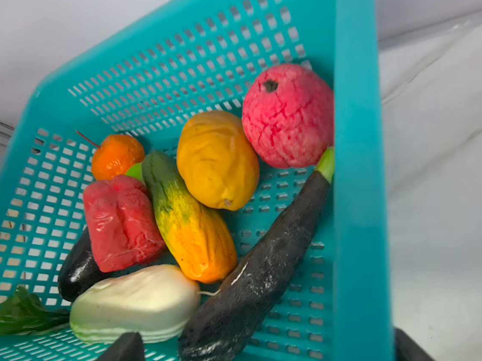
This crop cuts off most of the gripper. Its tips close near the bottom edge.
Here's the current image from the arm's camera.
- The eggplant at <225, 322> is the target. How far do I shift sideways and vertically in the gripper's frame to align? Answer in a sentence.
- The gripper should go 0.7 in left and 2.6 in down.
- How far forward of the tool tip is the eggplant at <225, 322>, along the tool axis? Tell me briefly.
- Around 2.4 in to go.
